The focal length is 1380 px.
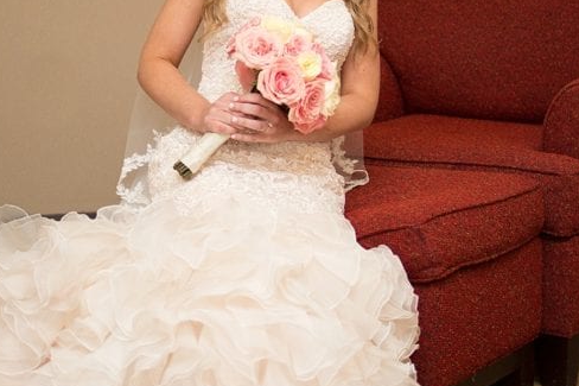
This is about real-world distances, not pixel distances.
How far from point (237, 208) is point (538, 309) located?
1136 mm

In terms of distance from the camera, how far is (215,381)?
2.80m

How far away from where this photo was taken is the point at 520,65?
4814 millimetres

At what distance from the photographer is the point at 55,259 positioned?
10.2 ft

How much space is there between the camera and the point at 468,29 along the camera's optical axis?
4.90 metres

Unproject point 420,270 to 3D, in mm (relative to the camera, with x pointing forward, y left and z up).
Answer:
(3364, -317, -187)

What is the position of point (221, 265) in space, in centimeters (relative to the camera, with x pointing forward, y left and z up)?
(303, 15, -16)

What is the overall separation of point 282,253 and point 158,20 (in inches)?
35.0

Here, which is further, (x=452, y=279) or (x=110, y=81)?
(x=110, y=81)

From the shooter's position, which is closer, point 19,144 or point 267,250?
point 267,250

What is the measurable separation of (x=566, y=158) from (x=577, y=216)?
0.20 m

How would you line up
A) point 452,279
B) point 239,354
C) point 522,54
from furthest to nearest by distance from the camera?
1. point 522,54
2. point 452,279
3. point 239,354

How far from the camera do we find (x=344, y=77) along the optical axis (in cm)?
373

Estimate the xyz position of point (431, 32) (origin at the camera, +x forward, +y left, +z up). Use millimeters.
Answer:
(4963, -508, 575)

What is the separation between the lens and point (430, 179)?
394cm

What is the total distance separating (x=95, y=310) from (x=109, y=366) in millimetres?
147

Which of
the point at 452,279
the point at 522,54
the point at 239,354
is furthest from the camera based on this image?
the point at 522,54

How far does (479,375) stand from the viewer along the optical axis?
3.67m

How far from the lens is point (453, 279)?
11.5 feet

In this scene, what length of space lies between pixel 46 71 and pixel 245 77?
2290 mm

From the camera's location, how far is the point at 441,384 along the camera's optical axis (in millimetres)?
3446

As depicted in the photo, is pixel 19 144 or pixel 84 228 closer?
pixel 84 228

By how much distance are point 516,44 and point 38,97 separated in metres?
1.92
